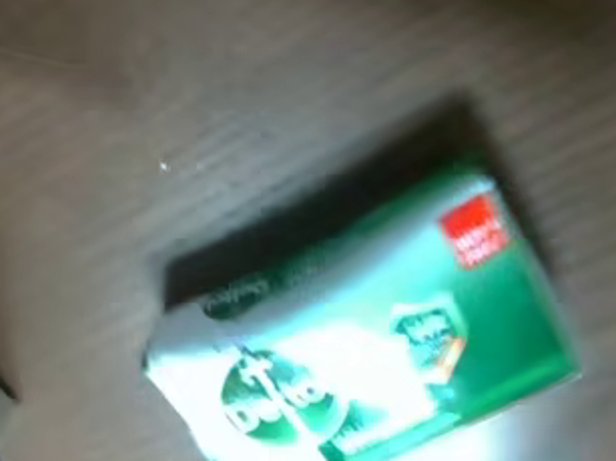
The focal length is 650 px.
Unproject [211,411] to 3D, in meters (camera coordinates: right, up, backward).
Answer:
(-0.022, -0.041, -0.145)

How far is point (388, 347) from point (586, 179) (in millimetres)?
64

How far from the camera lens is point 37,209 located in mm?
159

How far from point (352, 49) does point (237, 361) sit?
0.07 metres

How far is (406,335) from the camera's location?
13.7cm

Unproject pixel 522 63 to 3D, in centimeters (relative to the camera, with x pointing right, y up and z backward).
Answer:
(4.8, 3.7, -14.6)

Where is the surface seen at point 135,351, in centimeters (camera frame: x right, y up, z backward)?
(-4.6, -3.2, -17.3)

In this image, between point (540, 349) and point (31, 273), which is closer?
point (540, 349)

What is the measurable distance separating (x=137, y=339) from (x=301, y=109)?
0.244 ft

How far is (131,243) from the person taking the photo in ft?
0.53

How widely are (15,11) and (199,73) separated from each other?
0.134 feet

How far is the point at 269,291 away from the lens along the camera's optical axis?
145mm

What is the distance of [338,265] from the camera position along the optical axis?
0.453 ft

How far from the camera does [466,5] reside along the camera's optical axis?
0.14m

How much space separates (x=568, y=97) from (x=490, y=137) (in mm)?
19

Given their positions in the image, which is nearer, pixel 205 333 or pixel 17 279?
pixel 205 333

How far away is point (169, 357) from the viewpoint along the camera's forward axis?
14.4 cm

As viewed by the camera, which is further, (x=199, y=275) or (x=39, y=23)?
(x=199, y=275)

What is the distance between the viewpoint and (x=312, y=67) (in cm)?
14.7

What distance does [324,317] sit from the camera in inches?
5.34

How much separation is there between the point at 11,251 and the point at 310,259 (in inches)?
3.00
